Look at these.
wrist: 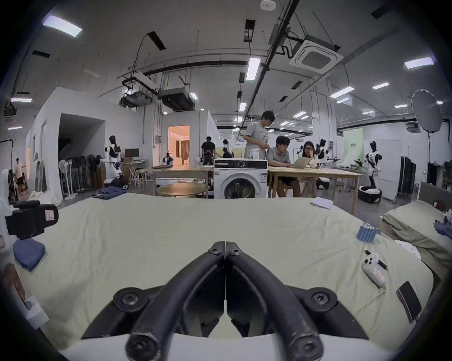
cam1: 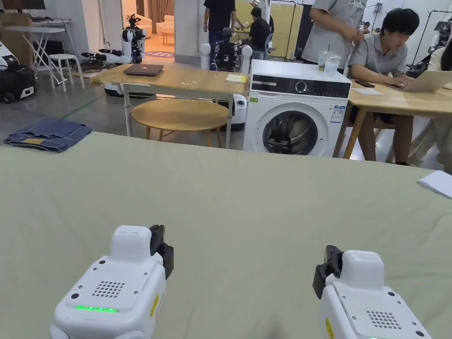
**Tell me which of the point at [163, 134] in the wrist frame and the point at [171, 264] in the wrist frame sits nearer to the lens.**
For the point at [163, 134] in the wrist frame versus the point at [171, 264] in the wrist frame, closer to the camera is the point at [171, 264] in the wrist frame.

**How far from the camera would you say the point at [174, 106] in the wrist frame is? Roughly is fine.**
The distance from the camera to the point at [174, 106] in the wrist frame is 5.1 metres.

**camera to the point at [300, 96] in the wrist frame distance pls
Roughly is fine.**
The point at [300, 96] in the wrist frame lies at roughly 5.7 metres from the camera.

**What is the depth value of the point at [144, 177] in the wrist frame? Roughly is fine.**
The z-distance from the camera to the point at [144, 177] in the wrist frame is 4.3 metres.

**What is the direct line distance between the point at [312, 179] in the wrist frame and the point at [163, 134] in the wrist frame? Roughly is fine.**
The vector from the point at [312, 179] in the wrist frame to the point at [163, 134] in the wrist frame has a length of 6.5 metres.

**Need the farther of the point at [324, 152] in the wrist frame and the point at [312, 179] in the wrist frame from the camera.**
Of the pair the point at [324, 152] in the wrist frame and the point at [312, 179] in the wrist frame, the one farther out is the point at [324, 152] in the wrist frame.

